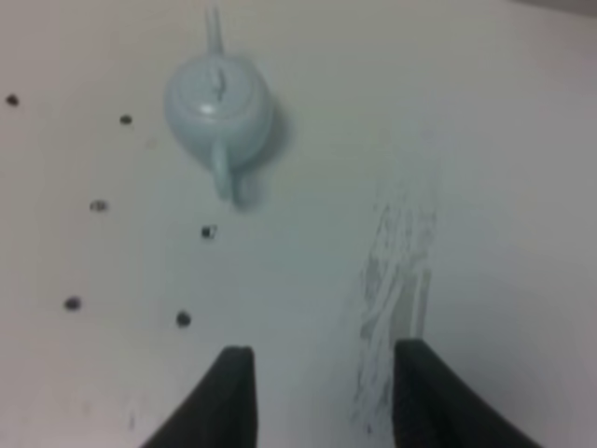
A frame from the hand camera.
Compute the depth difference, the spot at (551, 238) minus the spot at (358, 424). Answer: 2.5 in
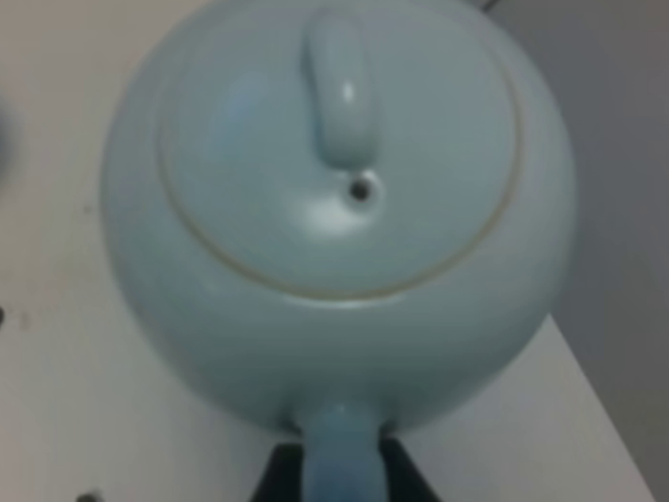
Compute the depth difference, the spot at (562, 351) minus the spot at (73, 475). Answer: 3.3 in
